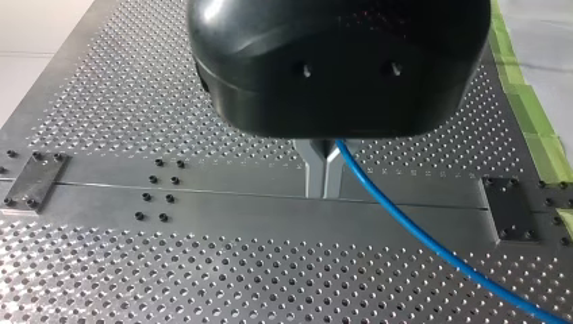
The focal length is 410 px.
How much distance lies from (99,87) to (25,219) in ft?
0.835

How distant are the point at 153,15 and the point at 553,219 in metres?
0.772

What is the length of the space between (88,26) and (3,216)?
0.437 metres

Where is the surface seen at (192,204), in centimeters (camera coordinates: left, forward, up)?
(12.3, 51.4, -3.7)

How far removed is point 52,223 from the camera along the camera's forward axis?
1.634ft

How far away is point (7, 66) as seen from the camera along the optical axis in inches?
27.99

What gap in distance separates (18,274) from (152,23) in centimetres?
53.0

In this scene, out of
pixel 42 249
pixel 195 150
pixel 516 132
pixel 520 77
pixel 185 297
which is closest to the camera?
pixel 185 297

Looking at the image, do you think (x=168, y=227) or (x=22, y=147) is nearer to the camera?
(x=168, y=227)

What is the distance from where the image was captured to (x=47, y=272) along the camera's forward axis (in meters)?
0.465

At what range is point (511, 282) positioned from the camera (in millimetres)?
459

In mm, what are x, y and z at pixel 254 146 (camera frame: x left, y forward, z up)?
(52, 580, 40)

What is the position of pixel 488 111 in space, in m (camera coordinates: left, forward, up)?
(-0.316, 0.661, 0.102)

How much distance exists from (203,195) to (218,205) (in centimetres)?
2.7

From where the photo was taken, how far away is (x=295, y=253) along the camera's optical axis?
48.2cm

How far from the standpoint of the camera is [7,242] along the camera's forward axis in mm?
488

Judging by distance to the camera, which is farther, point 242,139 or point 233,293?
point 242,139

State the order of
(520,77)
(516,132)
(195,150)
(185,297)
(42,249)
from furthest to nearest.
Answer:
(520,77) > (516,132) > (195,150) > (42,249) > (185,297)

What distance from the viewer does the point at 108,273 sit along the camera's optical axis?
46.1 centimetres

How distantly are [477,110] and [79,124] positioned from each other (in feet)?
2.020

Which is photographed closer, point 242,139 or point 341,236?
point 341,236

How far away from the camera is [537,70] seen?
73.9 cm

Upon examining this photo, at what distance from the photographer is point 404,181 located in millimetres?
538
